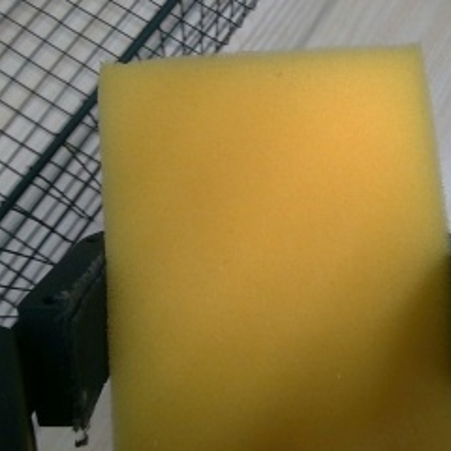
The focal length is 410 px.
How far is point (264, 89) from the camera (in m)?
0.073
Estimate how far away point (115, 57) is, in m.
0.214
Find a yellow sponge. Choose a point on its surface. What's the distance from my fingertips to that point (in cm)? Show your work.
Where the fingertips would meet: pixel (269, 252), depth: about 11.4 cm
Yellow sponge: pixel (282, 327), depth: about 7.2 cm
Forward = object depth - fingertip depth = 7.2 - 11.4 = -4.2 cm
Right of the fingertips: about -0.1 cm
Down from the fingertips: about 1.0 cm
Straight-line distance = sqrt(forward^2 + right^2 + down^2) = sqrt((-4.2)^2 + (-0.1)^2 + 1.0^2) = 4.3 cm
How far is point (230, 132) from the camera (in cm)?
7.3
